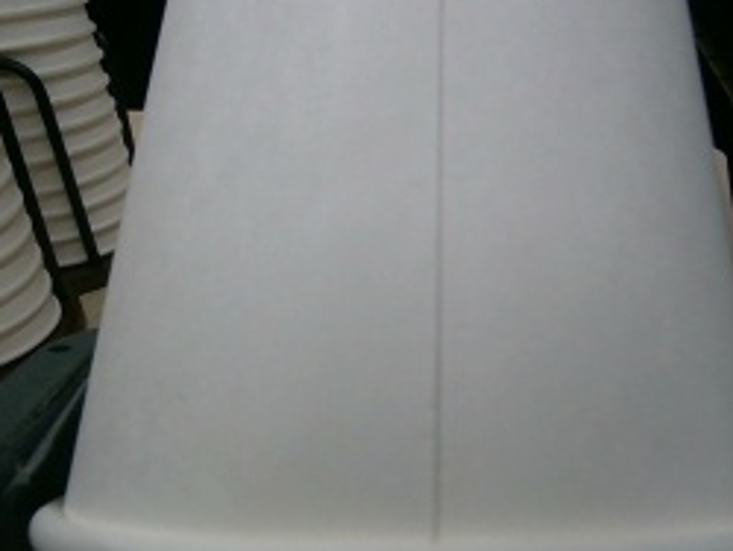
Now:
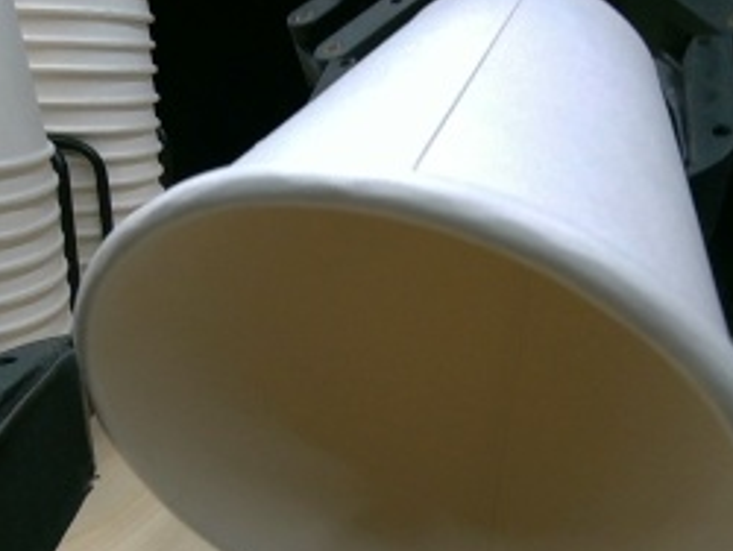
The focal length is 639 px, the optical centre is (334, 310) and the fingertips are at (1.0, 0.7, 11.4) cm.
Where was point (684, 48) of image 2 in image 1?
out of view
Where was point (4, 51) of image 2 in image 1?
out of view
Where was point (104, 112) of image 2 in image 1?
[29, 23]
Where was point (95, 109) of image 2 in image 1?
[18, 21]
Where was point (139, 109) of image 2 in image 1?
[69, 14]
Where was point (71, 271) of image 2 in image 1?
[29, 202]
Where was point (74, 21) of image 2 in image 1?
out of view
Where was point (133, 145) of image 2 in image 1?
[70, 55]
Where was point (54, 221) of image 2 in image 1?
out of view
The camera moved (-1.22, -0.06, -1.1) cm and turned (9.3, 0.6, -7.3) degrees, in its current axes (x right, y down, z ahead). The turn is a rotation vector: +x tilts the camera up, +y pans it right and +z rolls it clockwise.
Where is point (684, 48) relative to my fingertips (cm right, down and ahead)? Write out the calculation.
Match in image 1: out of view, so can't triangulate
Estimated depth ≈ 13.5 cm
Right of the camera = (x - centre x) × depth / focal length = (684 - 334) × 13.5 / 639 = 7.4 cm
Down from the camera = (y - centre y) × depth / focal length = (48 - 310) × 13.5 / 639 = -5.5 cm
From the fingertips = (right, down, depth) - fingertips = (7.4, -5.5, 13.5) - (1.0, 0.7, 11.4) = (6.4, -6.2, 2.1) cm
Between the fingers? no
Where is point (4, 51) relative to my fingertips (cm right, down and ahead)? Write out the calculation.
Match in image 1: out of view, so can't triangulate
Estimated depth ≈ 24.1 cm
Right of the camera ≈ -12.6 cm
Down from the camera ≈ -9.9 cm
From the fingertips = (right, down, depth) - fingertips = (-12.6, -9.9, 24.1) - (1.0, 0.7, 11.4) = (-13.6, -10.6, 12.7) cm
Between the fingers? no
